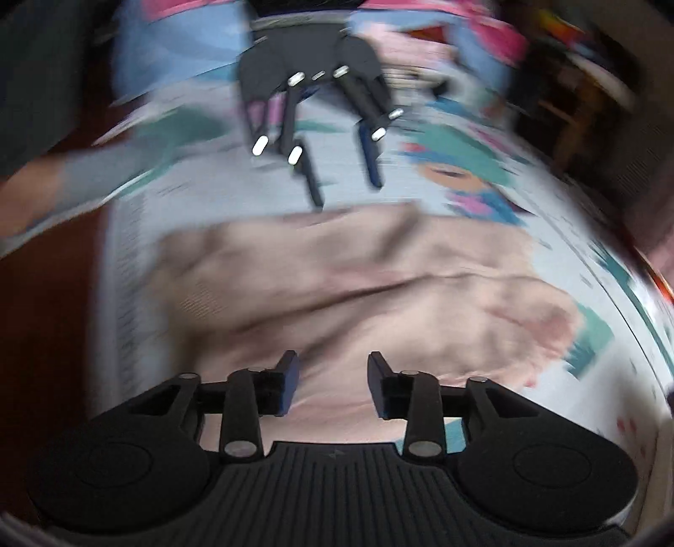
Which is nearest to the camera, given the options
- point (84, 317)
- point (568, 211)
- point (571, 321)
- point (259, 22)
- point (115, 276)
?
point (259, 22)

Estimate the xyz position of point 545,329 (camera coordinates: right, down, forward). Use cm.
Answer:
(23.5, 4.8, 28.2)

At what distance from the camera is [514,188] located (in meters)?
0.61

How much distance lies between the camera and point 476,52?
0.81 metres

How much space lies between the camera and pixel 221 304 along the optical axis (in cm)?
23.3

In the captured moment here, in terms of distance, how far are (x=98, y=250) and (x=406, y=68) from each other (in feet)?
1.87

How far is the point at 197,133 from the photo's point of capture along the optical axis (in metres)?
0.43

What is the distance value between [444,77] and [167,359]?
27.52 inches

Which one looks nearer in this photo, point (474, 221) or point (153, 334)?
point (153, 334)

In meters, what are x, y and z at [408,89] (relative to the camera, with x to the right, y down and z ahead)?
(0.148, -0.375, 0.500)

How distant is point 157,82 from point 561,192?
46.43 inches

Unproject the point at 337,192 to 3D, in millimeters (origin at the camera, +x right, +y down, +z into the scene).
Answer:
(8, -119, 391)

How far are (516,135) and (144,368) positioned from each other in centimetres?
157.4

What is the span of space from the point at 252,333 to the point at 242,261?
7.6cm

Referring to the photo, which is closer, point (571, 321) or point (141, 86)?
point (571, 321)

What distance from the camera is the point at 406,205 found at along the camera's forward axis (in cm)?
38.9

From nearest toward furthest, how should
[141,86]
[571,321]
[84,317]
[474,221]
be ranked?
1. [84,317]
2. [571,321]
3. [474,221]
4. [141,86]

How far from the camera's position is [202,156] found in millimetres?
387

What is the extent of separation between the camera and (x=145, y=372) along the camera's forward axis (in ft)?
0.61

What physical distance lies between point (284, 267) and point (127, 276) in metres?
0.14

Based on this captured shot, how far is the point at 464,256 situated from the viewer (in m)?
0.34

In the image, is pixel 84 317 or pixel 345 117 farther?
pixel 345 117

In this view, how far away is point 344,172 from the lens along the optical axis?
0.43 metres
